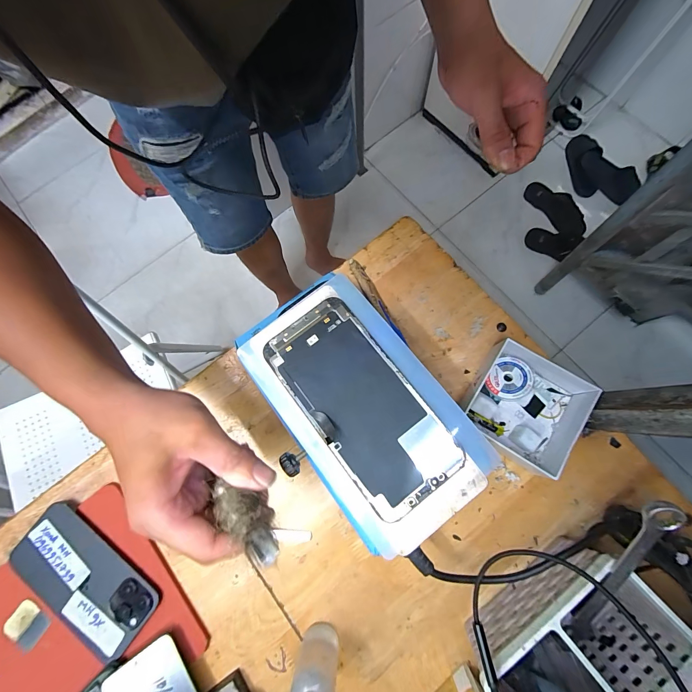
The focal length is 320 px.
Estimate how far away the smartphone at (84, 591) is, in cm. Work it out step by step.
Opposite edges: (30, 530), (137, 634)
True size parallel to the image plane ~ 15.5 cm
Apparent size = sqrt((137 - 30)**2 + (634 - 530)**2) = 149 px
Depth = focal length * true size / apparent size = 320 * 15.5 / 149 = 33.3 cm
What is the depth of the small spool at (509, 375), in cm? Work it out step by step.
Opposite edges: (485, 379), (534, 379)
True size parallel to the image plane ~ 5.3 cm
Apparent size = 534 - 485 = 49 px
Depth = focal length * true size / apparent size = 320 * 5.3 / 49 = 34.6 cm
